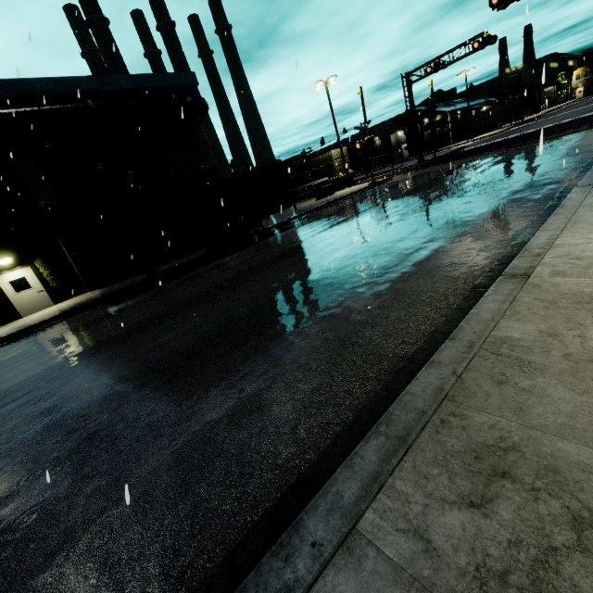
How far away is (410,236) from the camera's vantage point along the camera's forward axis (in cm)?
832

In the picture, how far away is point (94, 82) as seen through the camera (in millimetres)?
16234

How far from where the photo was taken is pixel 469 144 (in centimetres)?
4328

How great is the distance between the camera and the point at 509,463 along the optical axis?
1886 mm

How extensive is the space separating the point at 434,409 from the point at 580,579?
1149mm

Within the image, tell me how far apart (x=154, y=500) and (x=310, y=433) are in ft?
5.23

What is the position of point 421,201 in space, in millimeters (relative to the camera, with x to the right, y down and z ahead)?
(5375, -4096, 12789)

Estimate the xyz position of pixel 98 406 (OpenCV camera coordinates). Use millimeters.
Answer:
(-3224, 1789, 4832)

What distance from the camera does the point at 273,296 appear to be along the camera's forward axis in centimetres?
723

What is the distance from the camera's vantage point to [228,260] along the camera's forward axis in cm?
1409

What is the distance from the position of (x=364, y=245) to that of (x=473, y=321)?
19.6ft

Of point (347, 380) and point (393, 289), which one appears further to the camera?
point (393, 289)

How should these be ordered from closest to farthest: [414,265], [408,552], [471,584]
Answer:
[471,584]
[408,552]
[414,265]

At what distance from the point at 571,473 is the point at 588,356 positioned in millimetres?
1212

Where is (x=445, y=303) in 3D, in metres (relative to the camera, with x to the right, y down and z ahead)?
(2.23, 0.10, 4.44)

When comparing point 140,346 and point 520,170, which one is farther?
point 520,170

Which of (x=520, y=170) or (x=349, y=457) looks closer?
(x=349, y=457)

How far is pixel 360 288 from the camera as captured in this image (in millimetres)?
5973

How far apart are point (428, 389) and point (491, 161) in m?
20.4

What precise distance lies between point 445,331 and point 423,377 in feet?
3.89

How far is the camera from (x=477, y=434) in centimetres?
213

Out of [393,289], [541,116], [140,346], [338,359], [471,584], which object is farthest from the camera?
[541,116]

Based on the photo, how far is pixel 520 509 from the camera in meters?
1.65
